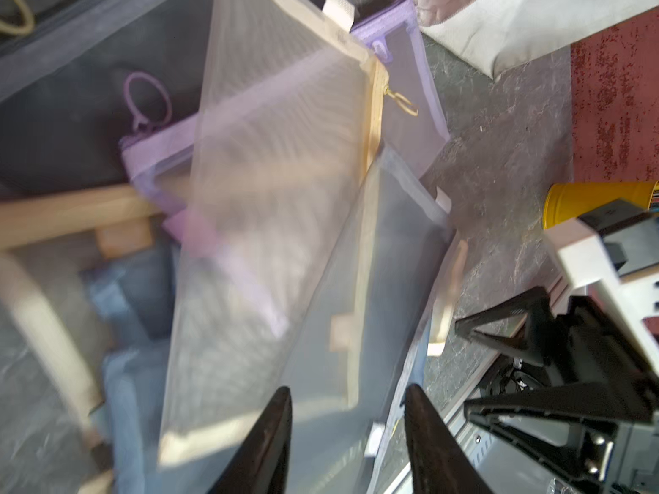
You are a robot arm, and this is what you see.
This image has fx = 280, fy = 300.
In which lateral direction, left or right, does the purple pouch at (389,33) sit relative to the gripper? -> Right
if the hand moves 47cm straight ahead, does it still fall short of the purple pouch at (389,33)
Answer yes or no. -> No
